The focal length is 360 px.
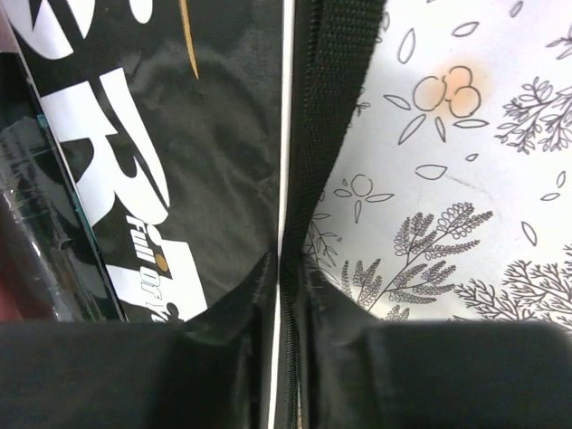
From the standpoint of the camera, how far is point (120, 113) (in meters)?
0.181

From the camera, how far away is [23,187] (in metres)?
0.215

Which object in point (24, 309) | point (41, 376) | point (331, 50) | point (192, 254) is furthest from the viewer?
point (24, 309)

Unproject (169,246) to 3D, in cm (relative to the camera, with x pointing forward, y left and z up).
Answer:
(20.6, 6.8, -1.9)

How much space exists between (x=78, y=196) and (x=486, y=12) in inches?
9.75

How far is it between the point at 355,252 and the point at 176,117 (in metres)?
0.100

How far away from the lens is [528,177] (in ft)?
0.303

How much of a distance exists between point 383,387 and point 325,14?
3.72 inches

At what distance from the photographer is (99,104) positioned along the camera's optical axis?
0.615ft

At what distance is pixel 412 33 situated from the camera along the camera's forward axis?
0.314 ft

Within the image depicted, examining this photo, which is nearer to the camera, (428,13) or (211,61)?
(428,13)

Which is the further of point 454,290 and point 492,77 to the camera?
point 454,290

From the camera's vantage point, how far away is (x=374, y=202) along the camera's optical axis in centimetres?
12.2

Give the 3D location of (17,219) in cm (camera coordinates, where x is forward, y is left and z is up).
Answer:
(21.5, 16.3, -0.3)

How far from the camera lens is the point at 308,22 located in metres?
0.099

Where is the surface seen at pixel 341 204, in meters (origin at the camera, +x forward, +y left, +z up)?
(0.129, -0.020, 0.004)

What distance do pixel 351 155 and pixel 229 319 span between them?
6.8cm

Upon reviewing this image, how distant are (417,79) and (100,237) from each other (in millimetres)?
227

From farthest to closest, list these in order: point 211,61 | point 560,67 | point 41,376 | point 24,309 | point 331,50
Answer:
1. point 24,309
2. point 211,61
3. point 331,50
4. point 560,67
5. point 41,376

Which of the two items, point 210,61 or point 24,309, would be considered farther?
point 24,309

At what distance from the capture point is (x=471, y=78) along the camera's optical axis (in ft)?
0.299

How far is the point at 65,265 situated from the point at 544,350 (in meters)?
0.268

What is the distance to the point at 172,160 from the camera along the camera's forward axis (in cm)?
17.5
